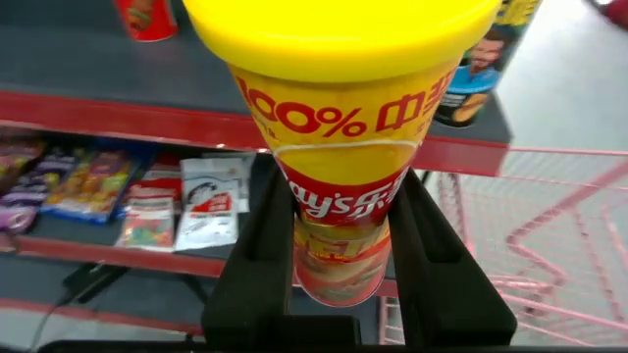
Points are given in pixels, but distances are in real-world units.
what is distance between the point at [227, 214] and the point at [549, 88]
2307 millimeters
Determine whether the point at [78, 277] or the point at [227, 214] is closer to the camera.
The point at [227, 214]
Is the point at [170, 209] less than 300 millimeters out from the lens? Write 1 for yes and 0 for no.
0
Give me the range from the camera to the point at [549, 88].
2068 millimeters
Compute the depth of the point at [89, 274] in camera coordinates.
1029 millimeters
